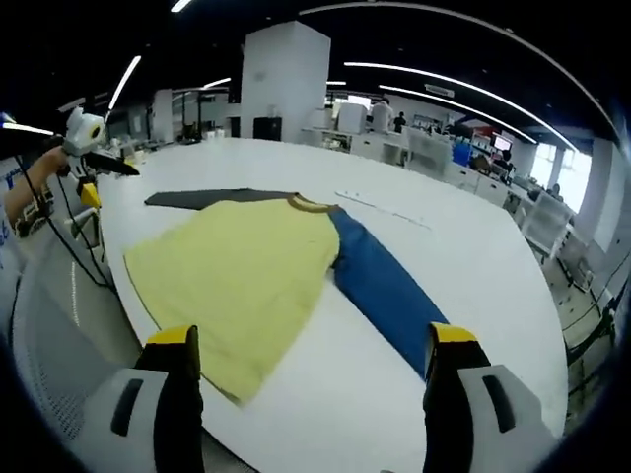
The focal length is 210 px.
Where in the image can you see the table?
[493, 286]

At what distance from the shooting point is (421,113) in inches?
201.35

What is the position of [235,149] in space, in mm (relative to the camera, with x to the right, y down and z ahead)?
(-456, -514, 1088)

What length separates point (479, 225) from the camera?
0.527 metres

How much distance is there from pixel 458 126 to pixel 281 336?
642.0cm

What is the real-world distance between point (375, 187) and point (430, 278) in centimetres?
43.2

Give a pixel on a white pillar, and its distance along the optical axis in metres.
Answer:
[281,79], 2.340 metres

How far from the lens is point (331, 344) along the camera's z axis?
217 millimetres

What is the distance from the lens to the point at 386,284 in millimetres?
300

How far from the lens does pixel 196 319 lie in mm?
220

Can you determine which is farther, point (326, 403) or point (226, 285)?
point (226, 285)

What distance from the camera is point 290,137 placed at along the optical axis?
9.294 ft

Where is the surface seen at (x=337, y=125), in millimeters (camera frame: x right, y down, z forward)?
(316, -1418, 2380)

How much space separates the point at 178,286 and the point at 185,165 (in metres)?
0.814

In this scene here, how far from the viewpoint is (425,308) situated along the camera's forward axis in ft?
0.852

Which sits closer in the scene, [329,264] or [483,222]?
[329,264]

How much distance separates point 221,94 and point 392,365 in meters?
7.183

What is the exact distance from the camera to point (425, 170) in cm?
167.3

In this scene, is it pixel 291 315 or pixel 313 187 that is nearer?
pixel 291 315
